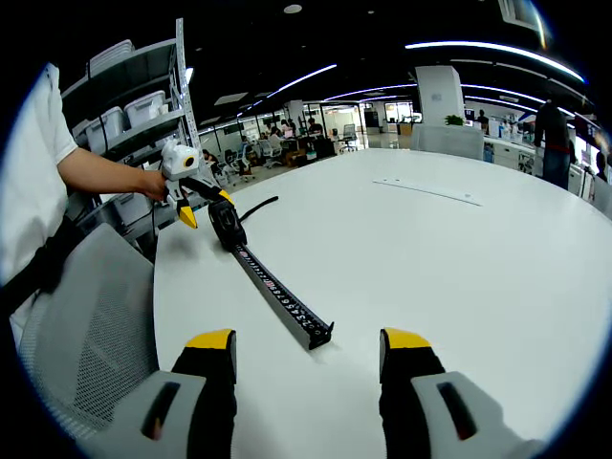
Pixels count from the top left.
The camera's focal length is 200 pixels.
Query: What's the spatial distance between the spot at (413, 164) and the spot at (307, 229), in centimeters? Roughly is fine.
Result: approx 54 centimeters
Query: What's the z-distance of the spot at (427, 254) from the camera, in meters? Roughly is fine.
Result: Depth: 0.24 meters.
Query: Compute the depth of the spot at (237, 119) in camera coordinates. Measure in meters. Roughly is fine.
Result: Maybe 5.00 meters.
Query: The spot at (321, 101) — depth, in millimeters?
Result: Somewhere near 5058 millimeters.
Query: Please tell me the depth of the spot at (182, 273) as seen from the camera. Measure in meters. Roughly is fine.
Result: Close to 0.31 meters.
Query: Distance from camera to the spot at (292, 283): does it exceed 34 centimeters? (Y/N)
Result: N
